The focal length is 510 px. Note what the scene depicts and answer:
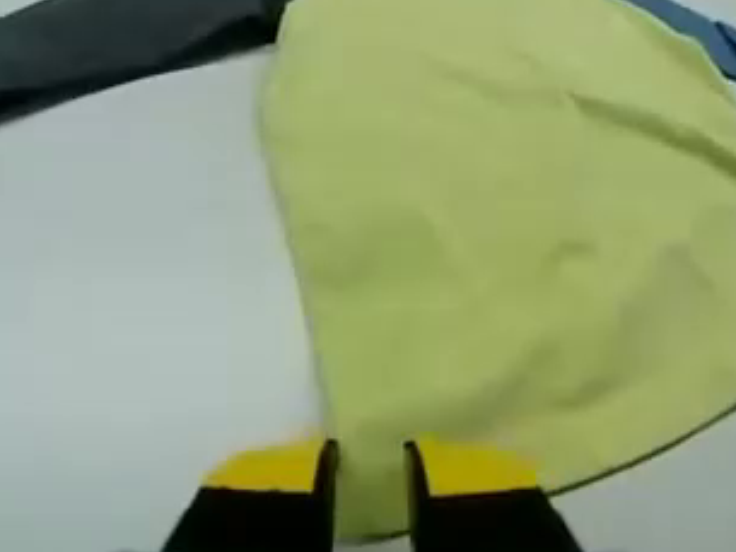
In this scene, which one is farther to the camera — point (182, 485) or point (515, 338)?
point (515, 338)

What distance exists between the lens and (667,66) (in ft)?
0.96

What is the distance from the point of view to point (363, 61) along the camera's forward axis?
0.760 ft

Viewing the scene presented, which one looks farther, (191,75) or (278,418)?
(191,75)

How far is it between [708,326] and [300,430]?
170mm

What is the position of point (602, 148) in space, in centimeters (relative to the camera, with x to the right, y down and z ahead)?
(11.7, -6.1, 22.8)

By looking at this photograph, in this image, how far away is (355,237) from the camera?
7.05 inches

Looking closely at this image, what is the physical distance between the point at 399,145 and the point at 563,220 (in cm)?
7.4

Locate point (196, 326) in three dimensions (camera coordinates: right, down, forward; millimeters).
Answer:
(-54, 17, 155)

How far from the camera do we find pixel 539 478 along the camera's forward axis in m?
0.14

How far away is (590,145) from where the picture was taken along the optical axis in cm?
22.7

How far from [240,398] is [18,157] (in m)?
0.14

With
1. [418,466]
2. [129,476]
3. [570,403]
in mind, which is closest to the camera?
[418,466]

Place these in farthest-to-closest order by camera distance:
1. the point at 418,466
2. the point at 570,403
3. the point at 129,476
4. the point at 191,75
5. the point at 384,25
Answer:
the point at 384,25 > the point at 191,75 > the point at 570,403 > the point at 129,476 > the point at 418,466

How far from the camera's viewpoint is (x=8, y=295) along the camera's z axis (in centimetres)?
14.6

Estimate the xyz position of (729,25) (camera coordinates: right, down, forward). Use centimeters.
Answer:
(40.3, -26.4, 40.4)

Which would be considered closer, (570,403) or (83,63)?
(570,403)

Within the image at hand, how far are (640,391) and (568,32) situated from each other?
0.24 metres

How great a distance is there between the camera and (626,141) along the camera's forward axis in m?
0.24

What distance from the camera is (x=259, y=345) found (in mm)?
155

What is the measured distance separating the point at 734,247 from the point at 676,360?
8.9cm

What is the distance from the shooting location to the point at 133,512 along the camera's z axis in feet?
0.40

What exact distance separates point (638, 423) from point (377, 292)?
10.4 cm
